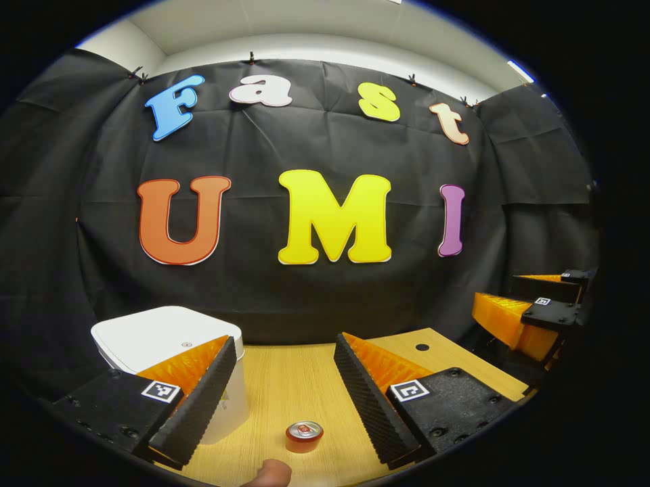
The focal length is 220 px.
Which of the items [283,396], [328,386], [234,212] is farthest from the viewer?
[234,212]

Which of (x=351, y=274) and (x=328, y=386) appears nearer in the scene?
(x=328, y=386)

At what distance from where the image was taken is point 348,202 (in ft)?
1.911

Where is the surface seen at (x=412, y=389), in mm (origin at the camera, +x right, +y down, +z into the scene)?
(39, 66, 64)

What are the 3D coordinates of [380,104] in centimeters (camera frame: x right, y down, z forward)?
(23.5, -58.3, 63.4)

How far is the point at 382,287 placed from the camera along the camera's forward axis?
0.618 metres

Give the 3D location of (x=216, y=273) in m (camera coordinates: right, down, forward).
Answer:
(-0.287, 0.091, 0.518)

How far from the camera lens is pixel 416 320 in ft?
2.268

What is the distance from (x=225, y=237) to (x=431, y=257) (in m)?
0.625

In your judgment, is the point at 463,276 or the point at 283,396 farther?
the point at 463,276

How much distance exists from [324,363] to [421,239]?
1.656 ft

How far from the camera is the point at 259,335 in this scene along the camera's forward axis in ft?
1.899

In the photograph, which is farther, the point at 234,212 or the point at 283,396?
the point at 234,212

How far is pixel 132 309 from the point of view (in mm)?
459

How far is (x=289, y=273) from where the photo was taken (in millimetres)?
555

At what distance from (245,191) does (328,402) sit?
636 mm

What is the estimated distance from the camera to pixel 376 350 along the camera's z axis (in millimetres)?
113

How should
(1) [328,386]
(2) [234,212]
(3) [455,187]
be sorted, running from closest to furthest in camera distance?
(1) [328,386], (2) [234,212], (3) [455,187]

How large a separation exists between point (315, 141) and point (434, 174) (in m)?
0.418

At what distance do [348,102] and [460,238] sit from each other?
0.662 m

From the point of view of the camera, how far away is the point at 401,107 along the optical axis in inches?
25.58

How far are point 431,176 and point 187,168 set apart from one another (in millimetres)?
776

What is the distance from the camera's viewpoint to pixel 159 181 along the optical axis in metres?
0.483
